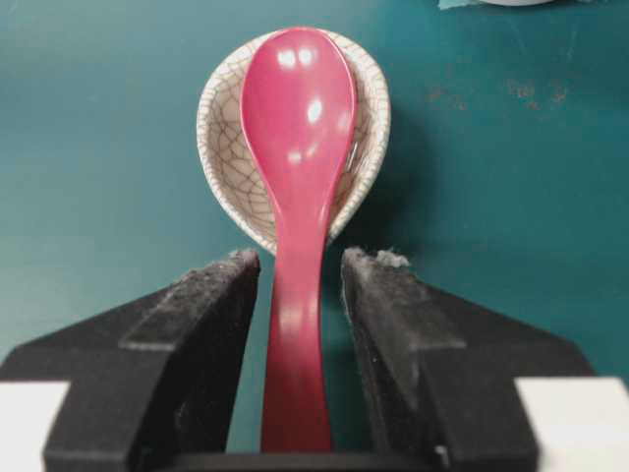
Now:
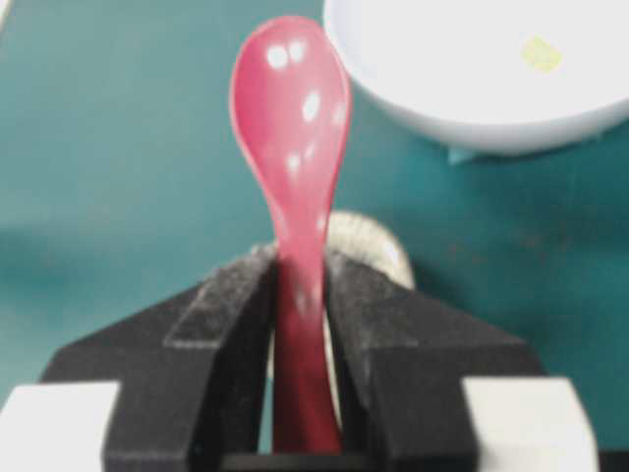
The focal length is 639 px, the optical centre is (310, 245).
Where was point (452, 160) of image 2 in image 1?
[443, 5]
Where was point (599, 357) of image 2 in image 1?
[590, 209]
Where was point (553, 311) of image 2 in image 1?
[543, 161]
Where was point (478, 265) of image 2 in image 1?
[462, 111]
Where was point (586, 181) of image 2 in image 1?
[589, 36]
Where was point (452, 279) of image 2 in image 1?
[433, 123]
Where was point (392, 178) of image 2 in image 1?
[374, 18]
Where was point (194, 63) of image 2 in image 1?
out of view
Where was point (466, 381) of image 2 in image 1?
on the gripper
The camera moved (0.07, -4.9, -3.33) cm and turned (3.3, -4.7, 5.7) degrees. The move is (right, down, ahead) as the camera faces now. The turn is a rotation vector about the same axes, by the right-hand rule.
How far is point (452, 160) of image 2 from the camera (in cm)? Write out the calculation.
Match in image 1: (443, 5)
Lens distortion: small
Corrected for the turn = (443, 5) rotated by (-3.3, 4.7, -5.7) degrees = (472, 28)
Shift in y = 28 - 160 = -132 px
Pixels from centre = 28 - 245 = -217 px
Depth = (focal length * move down - pixels from centre * move ahead) / shift = (639 * (-4.9) - (-217) * (-3.33)) / (-132) = (-3131.1 - 722.61) / (-132) = -3853.71 / (-132) = 29.2 cm
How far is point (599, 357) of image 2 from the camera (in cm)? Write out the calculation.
Match in image 1: (590, 209)
Lens distortion: small
Corrected for the turn = (590, 209) rotated by (-3.3, 4.7, -5.7) degrees = (651, 214)
Shift in y = 214 - 357 = -143 px
Pixels from centre = 214 - 245 = -31 px
Depth = (focal length * move down - pixels from centre * move ahead) / shift = (639 * (-4.9) - (-31) * (-3.33)) / (-143) = (-3131.1 - 103.23) / (-143) = -3234.33 / (-143) = 22.6 cm
